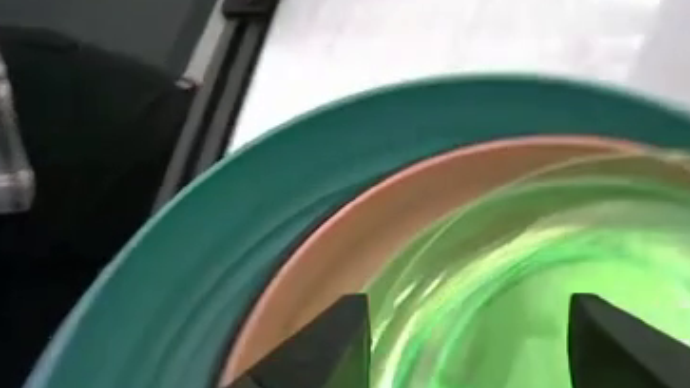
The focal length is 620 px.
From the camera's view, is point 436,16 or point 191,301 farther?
point 436,16

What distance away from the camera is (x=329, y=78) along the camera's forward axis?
27.8cm

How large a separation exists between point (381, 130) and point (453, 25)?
9.5cm

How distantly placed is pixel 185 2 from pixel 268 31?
1.043 m

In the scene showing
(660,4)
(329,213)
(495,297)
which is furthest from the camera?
(660,4)

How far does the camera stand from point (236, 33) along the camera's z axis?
0.304 metres

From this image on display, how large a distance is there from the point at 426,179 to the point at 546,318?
0.178ft

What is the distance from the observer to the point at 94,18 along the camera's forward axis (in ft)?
4.269

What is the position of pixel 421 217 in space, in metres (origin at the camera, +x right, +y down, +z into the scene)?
(0.023, 0.007, 0.183)

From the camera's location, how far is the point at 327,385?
0.070m

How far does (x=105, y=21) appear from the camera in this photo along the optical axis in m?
1.286

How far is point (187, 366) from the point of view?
182 mm

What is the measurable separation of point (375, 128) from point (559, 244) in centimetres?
7.2

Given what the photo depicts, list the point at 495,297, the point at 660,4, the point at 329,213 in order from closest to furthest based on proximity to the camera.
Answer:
1. the point at 495,297
2. the point at 329,213
3. the point at 660,4

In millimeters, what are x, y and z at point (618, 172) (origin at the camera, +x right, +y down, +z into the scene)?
(81, -7, 176)

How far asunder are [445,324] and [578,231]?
4.9 cm

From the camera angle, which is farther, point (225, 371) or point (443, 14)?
point (443, 14)

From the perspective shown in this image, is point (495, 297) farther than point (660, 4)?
No

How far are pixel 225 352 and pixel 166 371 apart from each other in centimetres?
1.7

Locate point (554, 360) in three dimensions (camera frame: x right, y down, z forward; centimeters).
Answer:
(6.0, 4.8, 17.0)

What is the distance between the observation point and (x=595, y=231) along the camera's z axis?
0.178 metres

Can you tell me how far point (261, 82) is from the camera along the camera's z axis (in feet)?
0.937

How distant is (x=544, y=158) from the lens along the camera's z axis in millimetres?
184
